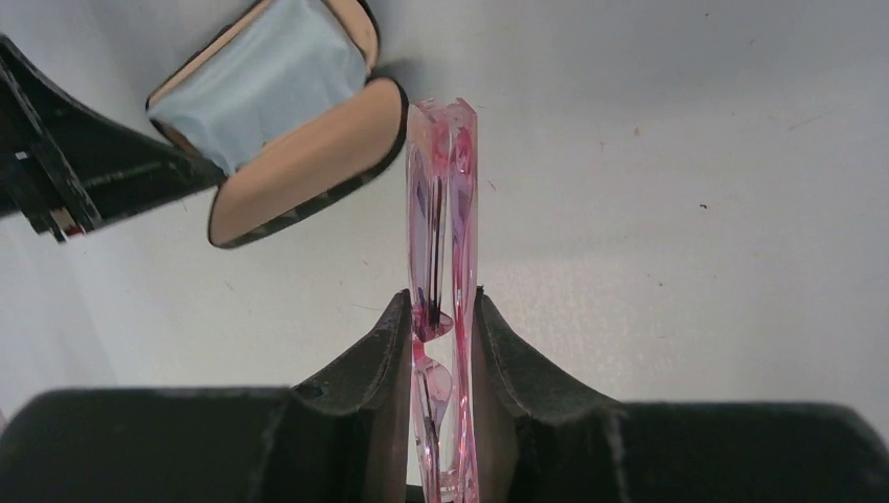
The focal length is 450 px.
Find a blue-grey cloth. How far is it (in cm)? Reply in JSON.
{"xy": [285, 72], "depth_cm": 26.8}
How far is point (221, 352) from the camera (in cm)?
37.7
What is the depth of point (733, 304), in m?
0.217
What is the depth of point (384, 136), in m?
0.256
